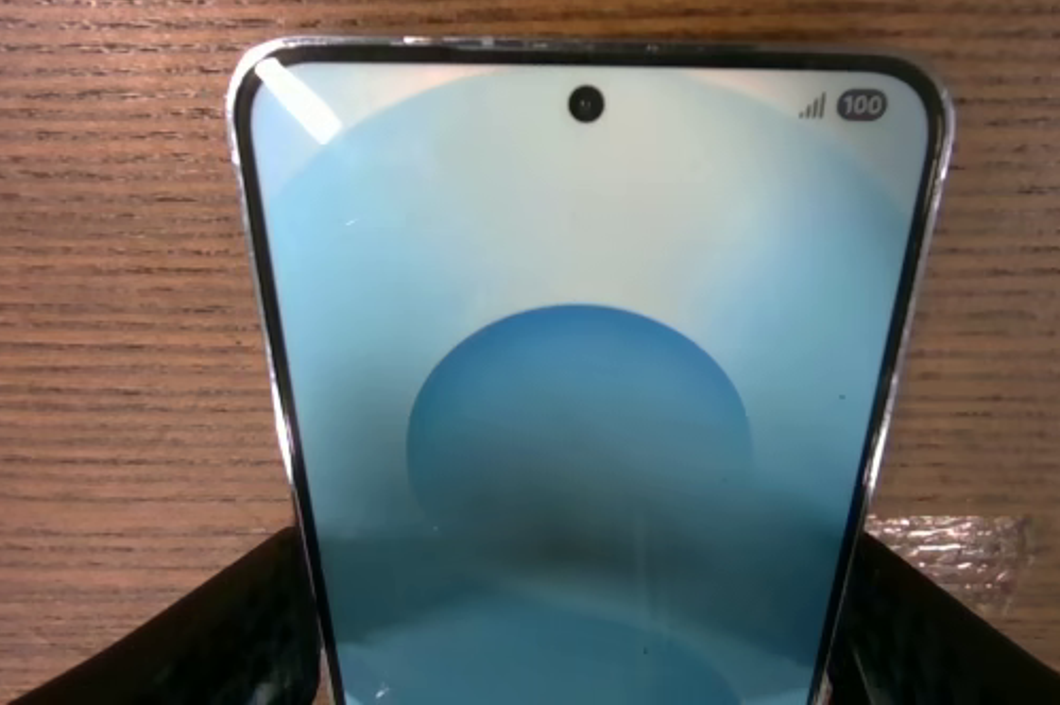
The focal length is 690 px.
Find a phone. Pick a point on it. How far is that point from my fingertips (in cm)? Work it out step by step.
Where the fingertips would meet: pixel (569, 568), depth ≈ 9.5 cm
Phone: pixel (587, 234), depth ≈ 6.8 cm
Ahead = object depth - fingertip depth = 6.8 - 9.5 = -2.7 cm
Right of the fingertips ≈ 0.2 cm
Down from the fingertips ≈ -4.3 cm
Straight-line distance = sqrt(ahead^2 + right^2 + down^2) = sqrt((-2.7)^2 + 0.2^2 + (-4.3)^2) = 5.1 cm
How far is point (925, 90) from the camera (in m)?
0.07
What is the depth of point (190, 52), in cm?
7.2
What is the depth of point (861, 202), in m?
0.07
